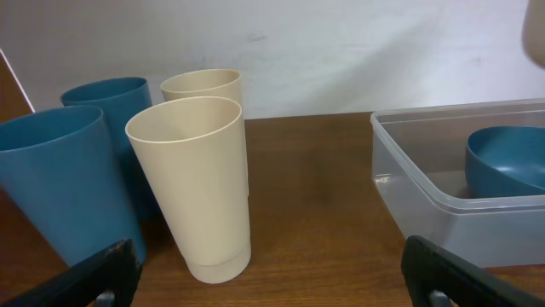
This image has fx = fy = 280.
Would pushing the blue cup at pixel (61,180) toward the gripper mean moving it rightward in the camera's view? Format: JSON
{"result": "yes"}
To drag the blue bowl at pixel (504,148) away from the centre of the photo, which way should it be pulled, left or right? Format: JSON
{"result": "right"}
